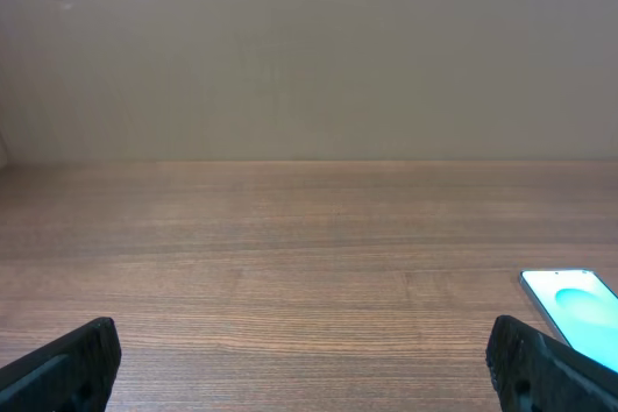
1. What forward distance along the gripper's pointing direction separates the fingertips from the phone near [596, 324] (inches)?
6.4
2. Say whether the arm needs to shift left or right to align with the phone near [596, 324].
right
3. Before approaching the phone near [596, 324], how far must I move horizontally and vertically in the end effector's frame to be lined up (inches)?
right 9.5, down 6.0
